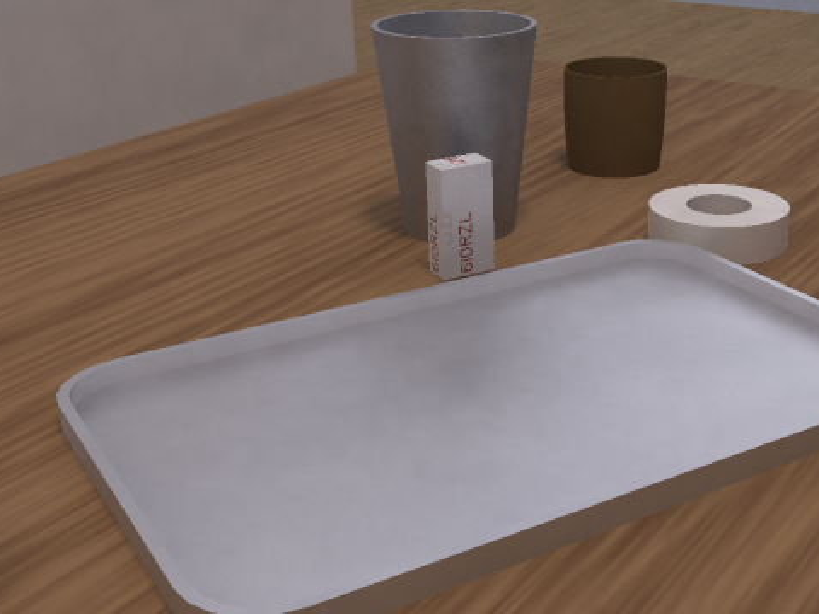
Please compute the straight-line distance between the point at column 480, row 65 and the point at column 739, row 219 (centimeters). 14.0 cm
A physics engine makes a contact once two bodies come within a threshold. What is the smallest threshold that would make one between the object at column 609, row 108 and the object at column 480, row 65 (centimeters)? 7.5 cm
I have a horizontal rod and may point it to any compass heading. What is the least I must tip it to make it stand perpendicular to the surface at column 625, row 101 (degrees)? 1 deg
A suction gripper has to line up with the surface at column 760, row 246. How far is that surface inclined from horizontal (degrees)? 90 deg
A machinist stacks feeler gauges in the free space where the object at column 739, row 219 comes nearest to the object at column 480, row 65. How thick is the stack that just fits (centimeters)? 6.6 cm
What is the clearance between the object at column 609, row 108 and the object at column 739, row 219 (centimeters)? 7.9 cm
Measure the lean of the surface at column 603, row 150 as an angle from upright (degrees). 5 deg
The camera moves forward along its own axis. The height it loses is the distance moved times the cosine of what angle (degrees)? 68 deg
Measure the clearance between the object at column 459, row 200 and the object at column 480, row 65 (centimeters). 1.8 cm
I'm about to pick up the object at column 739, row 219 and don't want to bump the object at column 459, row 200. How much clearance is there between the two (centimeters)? 8.1 cm
